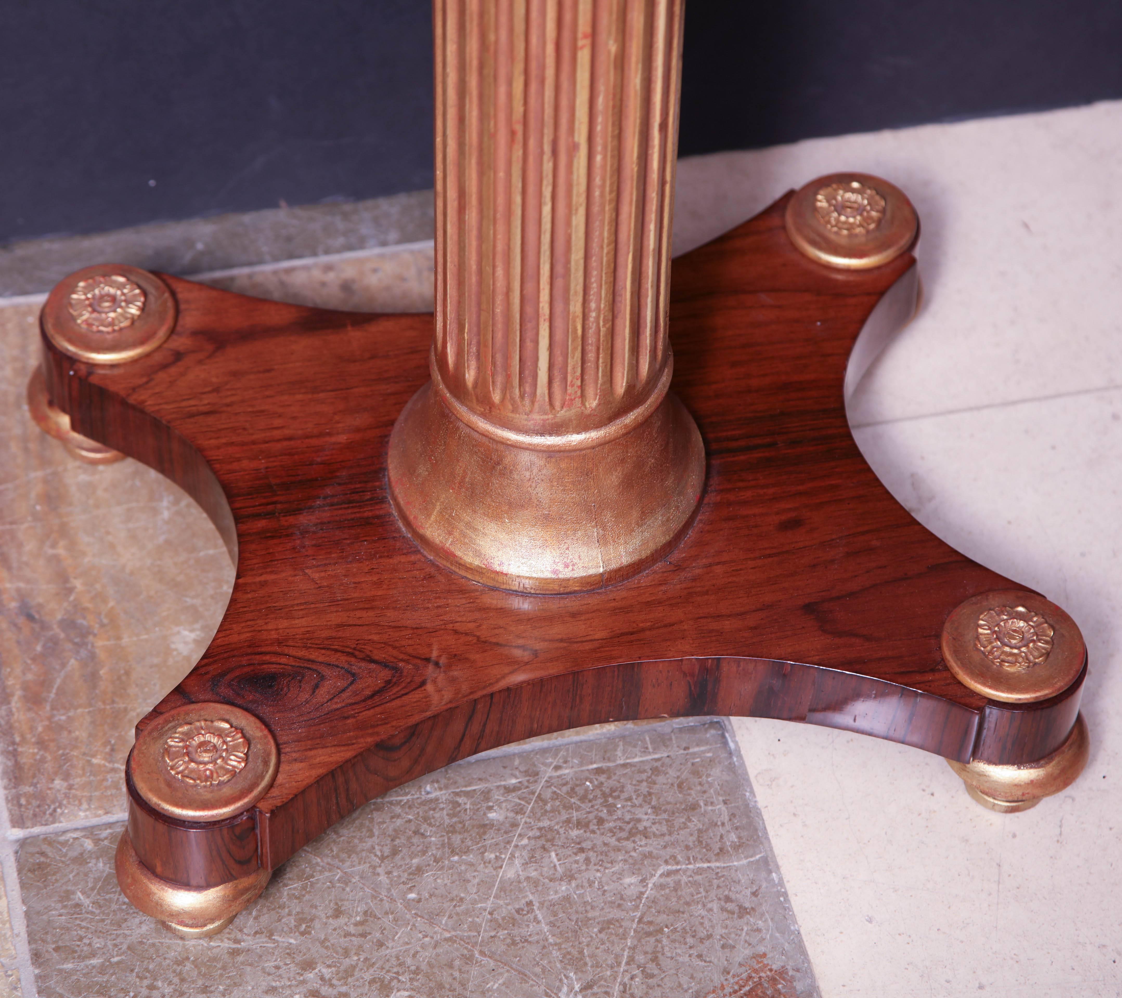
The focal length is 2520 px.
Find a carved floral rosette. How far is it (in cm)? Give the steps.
Position in the image: (205, 753)
Edge pixels: (164, 756), (248, 749)
Apparent size = sqrt((248 - 164)^2 + (756 - 749)^2) = 84 px
Actual size ≈ 3.9 cm
Depth = focal length * actual size / apparent size = 2520 * 3.9 / 84 = 117.0 cm
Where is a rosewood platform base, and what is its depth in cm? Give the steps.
Position in the image: (512, 658)
Edge pixels: (48, 431), (1062, 611)
Apparent size = sqrt((1062 - 48)^2 + (611 - 431)^2) = 1030 px
Actual size ≈ 51.1 cm
Depth = focal length * actual size / apparent size = 2520 * 51.1 / 1030 = 125.0 cm
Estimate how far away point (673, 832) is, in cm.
126.4
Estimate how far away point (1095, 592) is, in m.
1.368
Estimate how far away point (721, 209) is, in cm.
157.6
